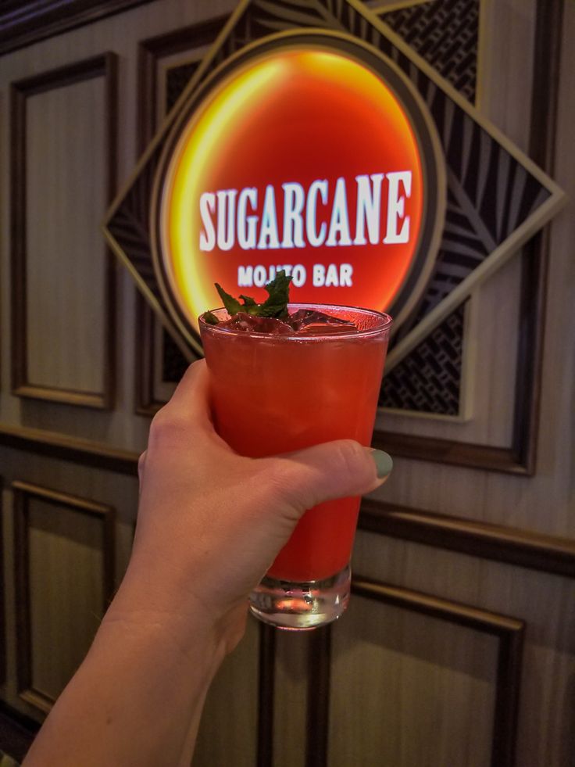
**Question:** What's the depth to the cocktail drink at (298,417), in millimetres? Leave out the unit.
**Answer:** 358

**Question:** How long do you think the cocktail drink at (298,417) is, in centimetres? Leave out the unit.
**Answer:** 14.8

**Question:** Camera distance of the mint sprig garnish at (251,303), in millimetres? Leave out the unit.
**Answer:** 371

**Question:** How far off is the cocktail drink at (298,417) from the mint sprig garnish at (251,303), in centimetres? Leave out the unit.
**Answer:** 5.8

